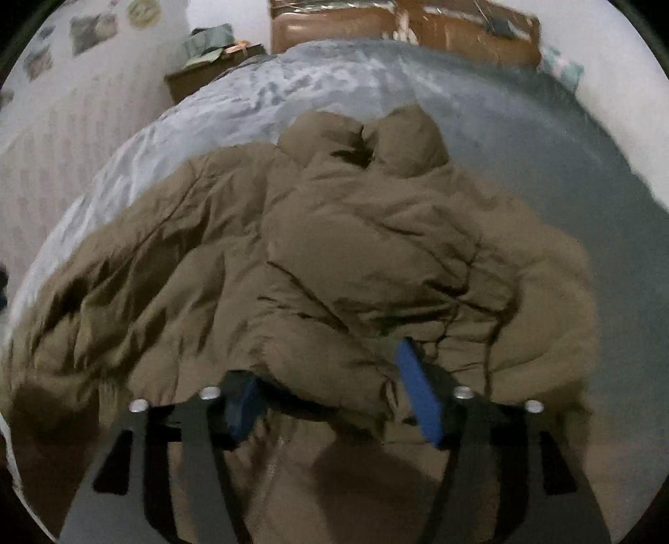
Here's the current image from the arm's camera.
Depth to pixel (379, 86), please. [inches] Roughly 21.4 in.
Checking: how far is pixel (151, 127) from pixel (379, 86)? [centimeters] I get 64.6 cm.
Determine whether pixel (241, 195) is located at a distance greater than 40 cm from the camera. No.
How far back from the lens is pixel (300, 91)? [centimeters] I'd estimate 53.7 cm.
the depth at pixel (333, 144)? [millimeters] Approximately 255 mm.
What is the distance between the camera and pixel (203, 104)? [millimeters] Pixel (203, 104) sits about 551 mm away.
